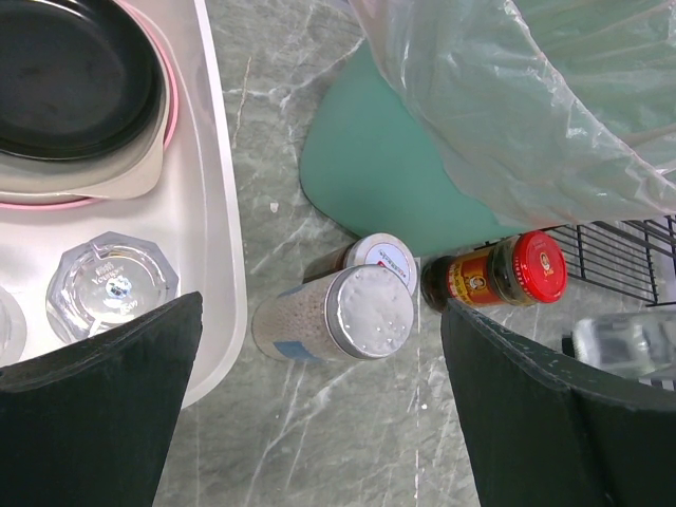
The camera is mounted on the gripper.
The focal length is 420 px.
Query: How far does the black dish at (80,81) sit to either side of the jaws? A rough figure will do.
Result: Left by 0.19 m.
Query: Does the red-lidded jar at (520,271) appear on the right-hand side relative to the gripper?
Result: Yes.
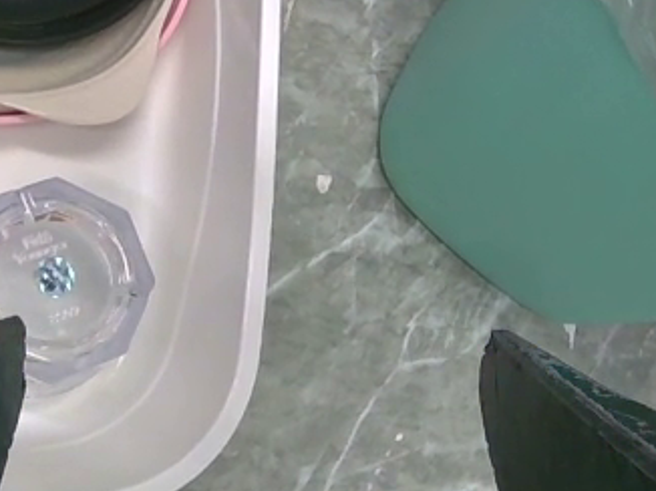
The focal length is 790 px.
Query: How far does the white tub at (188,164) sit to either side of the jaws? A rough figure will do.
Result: Left by 0.04 m.
